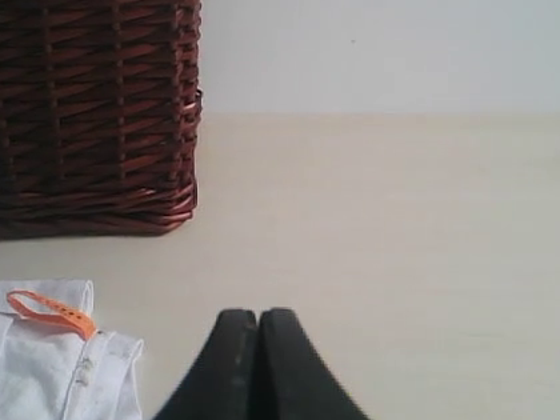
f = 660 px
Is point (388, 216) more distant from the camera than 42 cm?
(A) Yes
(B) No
A
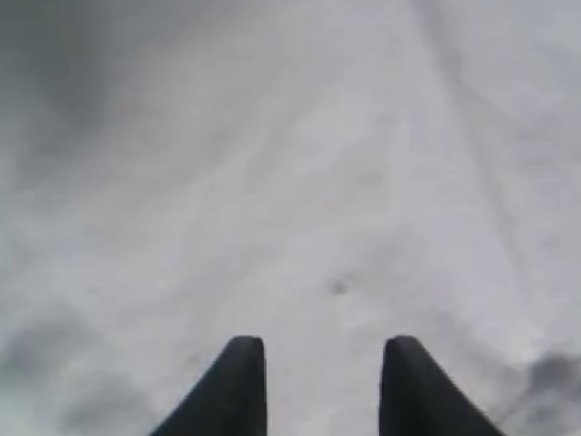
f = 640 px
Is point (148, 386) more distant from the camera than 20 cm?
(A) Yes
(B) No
B
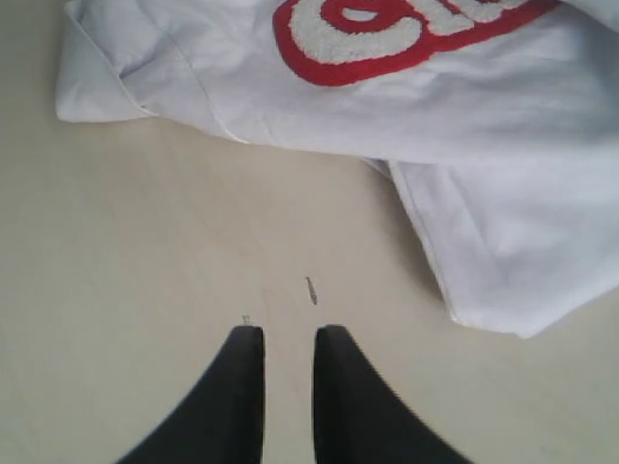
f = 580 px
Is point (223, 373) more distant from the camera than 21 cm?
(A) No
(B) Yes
A
